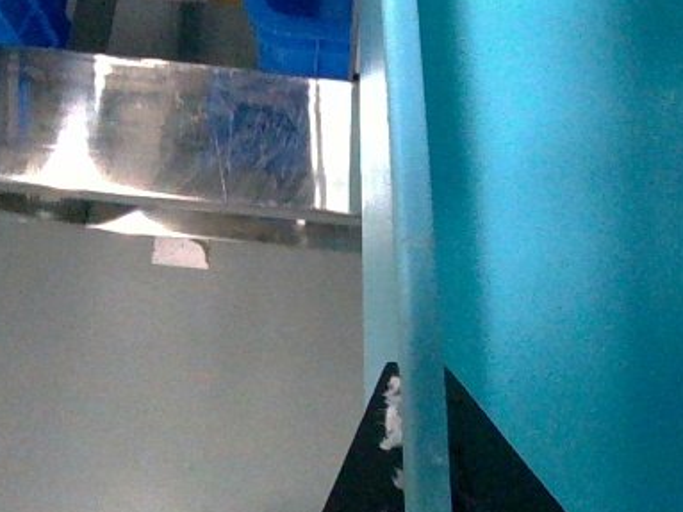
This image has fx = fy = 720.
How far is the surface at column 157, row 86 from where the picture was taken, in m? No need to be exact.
Its depth is about 0.18 meters.
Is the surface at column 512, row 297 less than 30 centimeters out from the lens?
yes
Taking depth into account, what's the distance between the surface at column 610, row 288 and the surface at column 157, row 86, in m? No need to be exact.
Somewhere around 0.12 meters.
